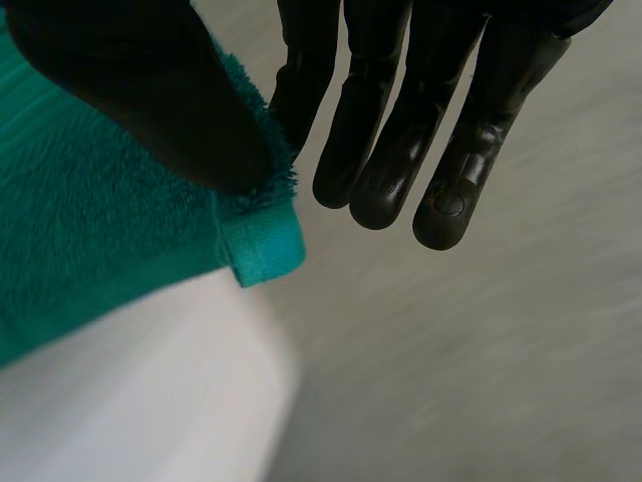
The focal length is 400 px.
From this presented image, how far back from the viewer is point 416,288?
0.550 m

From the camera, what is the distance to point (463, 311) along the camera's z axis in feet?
1.767

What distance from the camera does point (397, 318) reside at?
0.558 meters

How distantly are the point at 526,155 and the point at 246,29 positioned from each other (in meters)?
0.436

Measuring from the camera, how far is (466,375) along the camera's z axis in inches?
21.31

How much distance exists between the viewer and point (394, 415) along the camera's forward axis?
1.866ft

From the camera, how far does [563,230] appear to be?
513 millimetres

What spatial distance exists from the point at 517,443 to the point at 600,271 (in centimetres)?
25.2

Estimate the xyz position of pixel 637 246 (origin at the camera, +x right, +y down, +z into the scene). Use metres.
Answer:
(0.400, 0.011, 0.489)

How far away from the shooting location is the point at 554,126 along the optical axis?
0.517m

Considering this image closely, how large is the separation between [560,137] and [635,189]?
11.3 cm

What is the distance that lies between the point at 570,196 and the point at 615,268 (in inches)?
4.20

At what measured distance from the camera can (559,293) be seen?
513mm

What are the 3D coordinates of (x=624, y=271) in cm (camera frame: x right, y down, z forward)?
(38.6, 4.3, 49.2)

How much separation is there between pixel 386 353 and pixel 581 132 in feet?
1.296

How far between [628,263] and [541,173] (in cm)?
15.5

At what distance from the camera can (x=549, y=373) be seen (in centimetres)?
51.6

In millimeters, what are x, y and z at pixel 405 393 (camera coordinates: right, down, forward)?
(126, 222, 563)
